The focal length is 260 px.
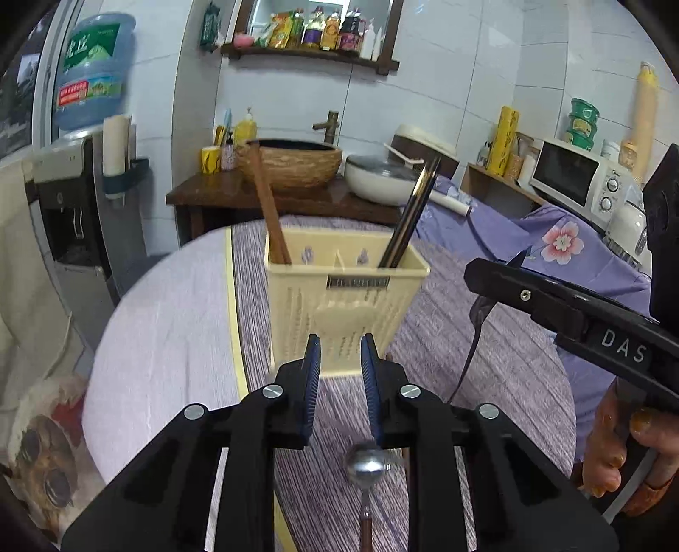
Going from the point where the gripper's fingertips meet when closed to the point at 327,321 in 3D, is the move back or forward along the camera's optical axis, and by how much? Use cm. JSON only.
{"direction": "forward", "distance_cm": 10.6}

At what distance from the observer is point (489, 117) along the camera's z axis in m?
1.052

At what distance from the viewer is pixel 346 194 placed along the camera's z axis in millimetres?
894

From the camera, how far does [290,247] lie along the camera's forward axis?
10.27 inches

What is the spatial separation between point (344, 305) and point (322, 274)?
40mm

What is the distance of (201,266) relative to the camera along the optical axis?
1.372 ft

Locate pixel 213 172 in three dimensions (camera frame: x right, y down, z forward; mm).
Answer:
(-531, -432, 947)

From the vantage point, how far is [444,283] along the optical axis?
513 mm

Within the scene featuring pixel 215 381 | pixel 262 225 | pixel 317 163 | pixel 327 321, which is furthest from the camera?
pixel 317 163

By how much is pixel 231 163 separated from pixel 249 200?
1.186 feet

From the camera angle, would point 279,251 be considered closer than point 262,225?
Yes

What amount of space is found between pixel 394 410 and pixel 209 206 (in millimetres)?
851

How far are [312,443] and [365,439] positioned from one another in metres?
0.055

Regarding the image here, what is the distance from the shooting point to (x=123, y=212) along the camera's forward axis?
65.0 centimetres

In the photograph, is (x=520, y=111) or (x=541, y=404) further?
(x=520, y=111)

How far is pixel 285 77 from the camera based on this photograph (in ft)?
2.944

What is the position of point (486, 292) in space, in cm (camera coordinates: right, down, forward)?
(7.7, 0.9, 12.0)

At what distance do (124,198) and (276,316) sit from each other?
745 millimetres

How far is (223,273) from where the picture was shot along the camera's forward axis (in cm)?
41.3

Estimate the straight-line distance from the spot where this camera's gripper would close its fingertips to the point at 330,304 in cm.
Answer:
9.4

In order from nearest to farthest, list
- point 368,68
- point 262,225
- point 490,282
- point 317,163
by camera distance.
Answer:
point 490,282, point 262,225, point 317,163, point 368,68

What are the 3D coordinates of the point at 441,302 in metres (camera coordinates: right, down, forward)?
(0.188, 0.051, 0.456)

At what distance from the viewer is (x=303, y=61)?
861mm

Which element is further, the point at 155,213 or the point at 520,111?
the point at 520,111

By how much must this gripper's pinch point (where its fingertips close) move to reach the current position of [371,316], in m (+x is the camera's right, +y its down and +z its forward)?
(0.031, 0.004, 0.113)

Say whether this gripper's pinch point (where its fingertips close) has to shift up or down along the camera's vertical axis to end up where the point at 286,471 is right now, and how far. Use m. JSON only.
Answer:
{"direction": "down", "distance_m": 0.150}

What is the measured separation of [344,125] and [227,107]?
1.828 feet
